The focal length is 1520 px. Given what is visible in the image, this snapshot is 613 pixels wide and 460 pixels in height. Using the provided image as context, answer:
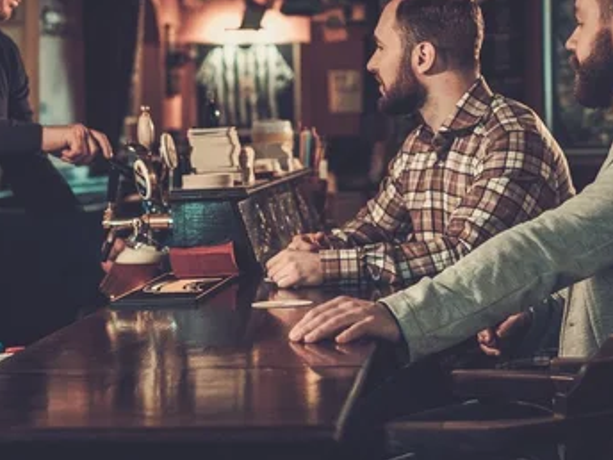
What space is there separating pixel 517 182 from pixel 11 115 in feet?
4.23

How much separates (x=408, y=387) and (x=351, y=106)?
451 inches

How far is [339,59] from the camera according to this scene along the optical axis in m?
15.2

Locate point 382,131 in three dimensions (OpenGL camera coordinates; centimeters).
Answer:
(45, 59, -914)

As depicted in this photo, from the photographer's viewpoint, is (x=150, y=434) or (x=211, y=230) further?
(x=211, y=230)

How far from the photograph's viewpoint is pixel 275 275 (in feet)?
11.5

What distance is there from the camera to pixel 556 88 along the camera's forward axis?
8878 millimetres

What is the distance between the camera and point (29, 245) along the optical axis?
4505 mm

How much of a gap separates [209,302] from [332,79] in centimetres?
1210

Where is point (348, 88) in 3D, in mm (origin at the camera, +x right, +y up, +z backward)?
(413, 1399, -15023)

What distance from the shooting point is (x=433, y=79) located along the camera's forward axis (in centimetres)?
391

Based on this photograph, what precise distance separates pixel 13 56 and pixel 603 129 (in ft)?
18.3

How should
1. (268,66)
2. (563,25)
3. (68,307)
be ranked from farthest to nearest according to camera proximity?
(268,66), (563,25), (68,307)

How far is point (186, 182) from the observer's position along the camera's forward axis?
12.6ft

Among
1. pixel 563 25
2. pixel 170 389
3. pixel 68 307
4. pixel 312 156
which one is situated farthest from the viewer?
pixel 563 25

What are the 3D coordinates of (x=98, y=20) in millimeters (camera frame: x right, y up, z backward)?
(-1468, 1482, -10682)

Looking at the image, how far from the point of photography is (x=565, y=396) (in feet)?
6.39

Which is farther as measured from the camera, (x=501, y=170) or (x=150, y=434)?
(x=501, y=170)

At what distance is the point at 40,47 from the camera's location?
9.35 m

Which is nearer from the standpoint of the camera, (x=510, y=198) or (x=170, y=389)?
(x=170, y=389)

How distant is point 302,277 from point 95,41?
7.42m

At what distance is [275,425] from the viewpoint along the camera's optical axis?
67.9 inches

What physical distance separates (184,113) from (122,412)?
13.8 m
